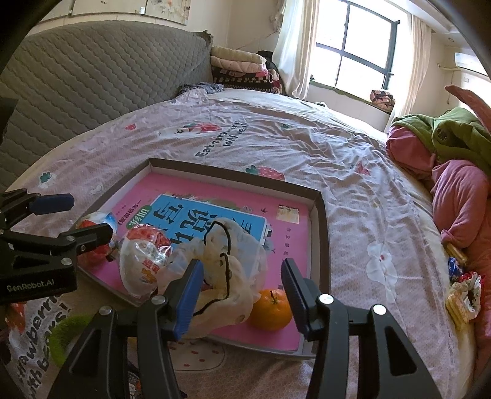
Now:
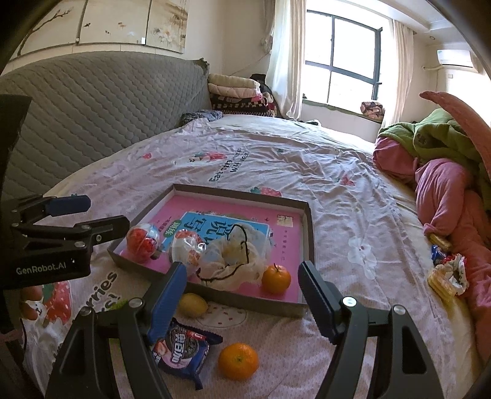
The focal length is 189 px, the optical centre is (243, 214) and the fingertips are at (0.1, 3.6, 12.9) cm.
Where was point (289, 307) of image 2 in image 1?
[287, 357]
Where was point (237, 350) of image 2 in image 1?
out of view
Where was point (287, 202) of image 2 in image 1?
[292, 188]
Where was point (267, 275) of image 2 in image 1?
[257, 307]
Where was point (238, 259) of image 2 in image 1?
[216, 276]
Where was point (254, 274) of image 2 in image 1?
[237, 316]
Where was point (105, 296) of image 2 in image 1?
[56, 305]
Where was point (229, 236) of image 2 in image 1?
[206, 237]
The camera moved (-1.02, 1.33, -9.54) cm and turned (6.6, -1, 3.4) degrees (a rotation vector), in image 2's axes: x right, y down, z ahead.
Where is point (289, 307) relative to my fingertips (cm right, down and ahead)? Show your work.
Match in image 1: (287, 357)
Lens distortion: too large to triangulate
Estimated depth ≈ 19.3 cm
Right of the camera ≈ 5.2 cm
Down from the camera ≈ 10.6 cm
Offset = (right, down, depth) - fingertips = (5.2, 10.6, 19.3) - (0.1, 3.6, 12.9) = (5.1, 7.0, 6.4) cm
Between the fingers? no
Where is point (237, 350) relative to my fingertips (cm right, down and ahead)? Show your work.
Match in image 1: out of view, so can't triangulate
Estimated depth ≈ 14.5 cm
Right of the camera ≈ -0.6 cm
Down from the camera ≈ 12.9 cm
Offset = (right, down, depth) - fingertips = (-0.6, 12.9, 14.5) - (0.1, 3.6, 12.9) = (-0.7, 9.3, 1.6) cm
Between the fingers? no
